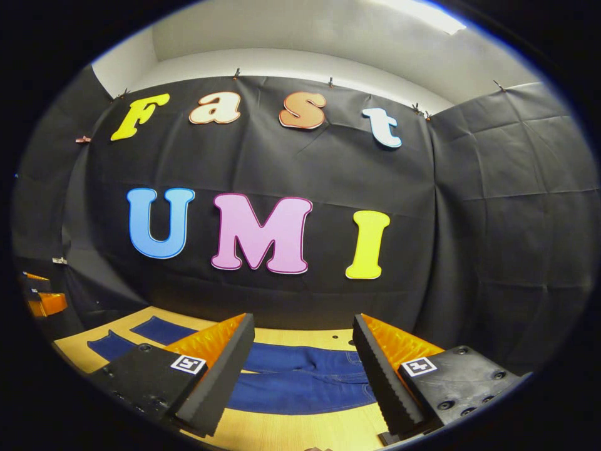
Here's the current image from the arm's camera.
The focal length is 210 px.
Does the gap between the lens and the jeans at (303, 375) exceed 100 centimeters?
(A) No (B) Yes
-> A
what is distance between the cuffs at (152, 327) and the jeans at (303, 375)
(A) 57.4 centimeters (B) 111.3 centimeters
-> A
What's the camera depth reading for the surface at (174, 182)?
(A) 65.0 centimeters (B) 45.5 centimeters
-> A
Is the cuffs at (152, 327) less than 100 centimeters out from the lens?
(A) No (B) Yes
-> B
Tell me the distance between the surface at (285, 239) and the surface at (156, 248).
(A) 14.2 centimeters (B) 7.5 centimeters (C) 51.2 centimeters (D) 27.0 centimeters
-> C
How far back is the surface at (439, 196) relative to the surface at (285, 239), as seen by the camera?
(A) 6.6 centimeters (B) 13.2 centimeters
-> B
What's the camera depth reading for the surface at (156, 248)?
(A) 137.0 centimeters (B) 62.3 centimeters
-> B
